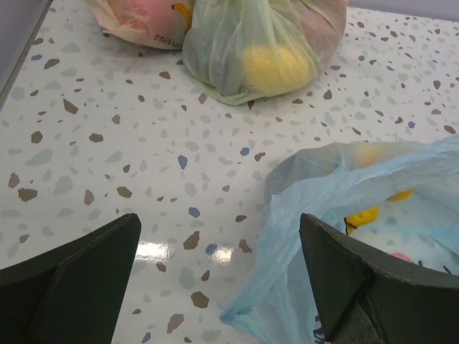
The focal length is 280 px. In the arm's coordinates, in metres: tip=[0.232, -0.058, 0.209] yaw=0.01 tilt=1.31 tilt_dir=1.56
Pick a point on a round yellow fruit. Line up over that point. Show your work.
Round yellow fruit: pixel (276, 69)
Spot straight below the gripper: (206, 271)
Error right in the picture ≈ 0.078 m
Error up in the picture ≈ 0.241 m
Picture right, in the arm's axes = (cos(yaw), sin(yaw)) = (cos(0.01), sin(0.01)) = (1.000, 0.010)
Picture up, in the arm's axes = (-sin(yaw), cos(yaw)) = (-0.010, 1.000)
Move = error right * picture right + error up * picture up = 0.078 * (1.000, 0.010) + 0.241 * (-0.010, 1.000) = (0.076, 0.242) m
Target = tip + move = (0.232, -0.058) + (0.076, 0.242) = (0.308, 0.184) m
Length of the move = sqrt(0.076^2 + 0.242^2) = 0.254 m
Lined up to begin with (within 0.02 m)? 0.254 >= 0.02, so no
